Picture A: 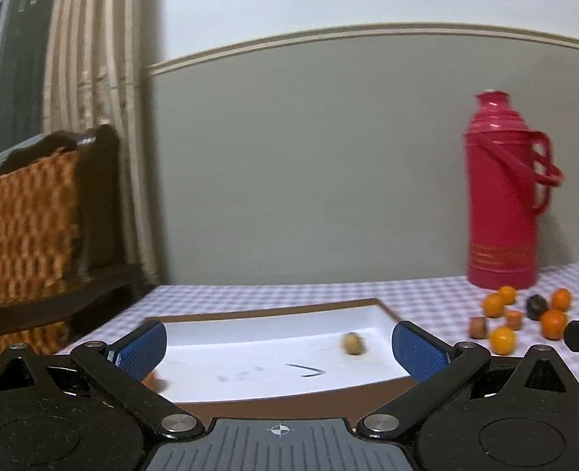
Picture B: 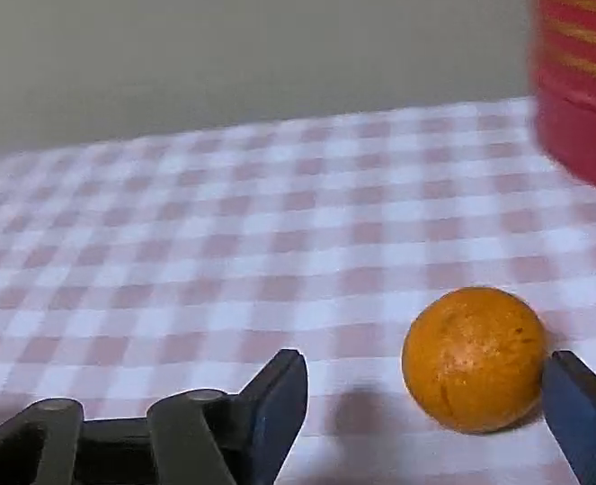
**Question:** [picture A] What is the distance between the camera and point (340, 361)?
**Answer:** Around 383 millimeters.

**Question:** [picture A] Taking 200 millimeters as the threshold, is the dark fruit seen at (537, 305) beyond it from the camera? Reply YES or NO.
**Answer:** YES.

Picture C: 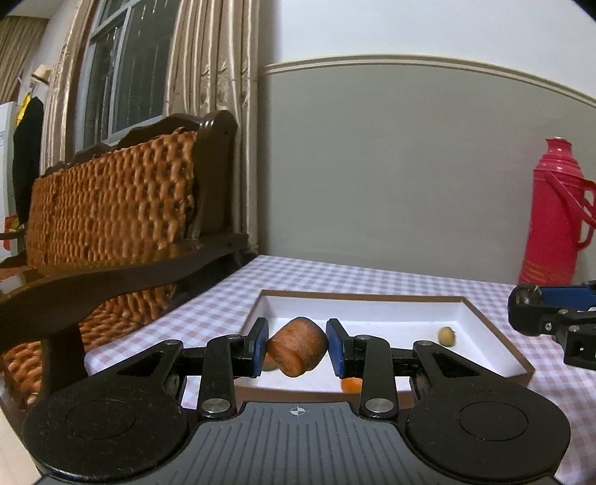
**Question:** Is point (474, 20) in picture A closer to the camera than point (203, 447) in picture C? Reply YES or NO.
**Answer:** NO.

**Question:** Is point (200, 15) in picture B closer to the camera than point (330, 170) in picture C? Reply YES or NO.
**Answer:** YES.

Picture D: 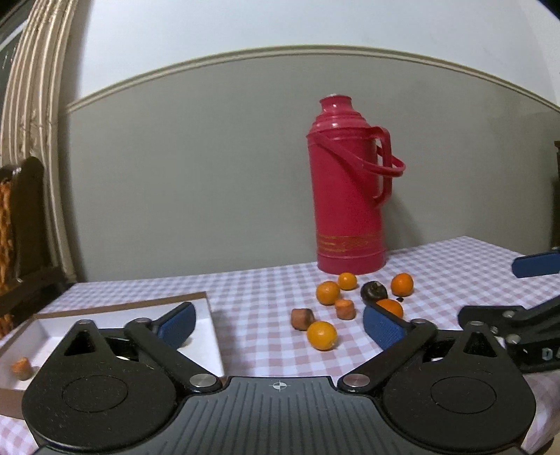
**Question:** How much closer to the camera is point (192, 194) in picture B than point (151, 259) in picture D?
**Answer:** 333 millimeters.

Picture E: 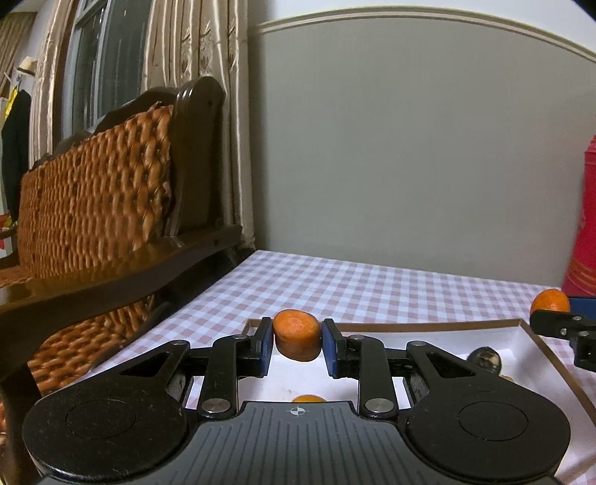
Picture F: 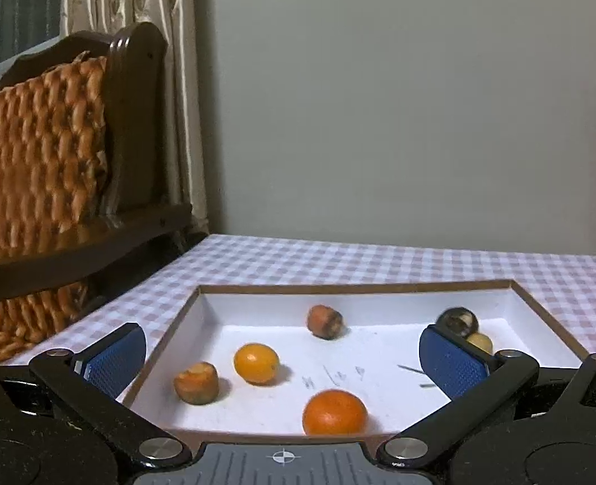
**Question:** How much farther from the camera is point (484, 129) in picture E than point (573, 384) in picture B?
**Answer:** 292 millimeters.

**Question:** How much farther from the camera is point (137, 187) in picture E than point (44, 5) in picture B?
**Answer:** 114 millimeters.

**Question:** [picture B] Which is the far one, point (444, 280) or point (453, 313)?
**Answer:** Point (444, 280).

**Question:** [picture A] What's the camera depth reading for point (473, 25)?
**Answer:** Around 604 millimeters.

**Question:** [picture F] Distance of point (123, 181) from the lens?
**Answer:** Around 635 millimeters.

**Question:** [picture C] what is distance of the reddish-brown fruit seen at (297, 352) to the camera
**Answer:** Around 125 millimeters.

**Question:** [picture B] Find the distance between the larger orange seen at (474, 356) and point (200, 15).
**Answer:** Around 297 millimeters.

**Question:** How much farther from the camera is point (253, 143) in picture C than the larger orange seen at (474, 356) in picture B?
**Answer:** 559 millimeters.

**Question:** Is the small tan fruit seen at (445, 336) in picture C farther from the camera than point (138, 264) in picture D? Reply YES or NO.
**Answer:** NO.

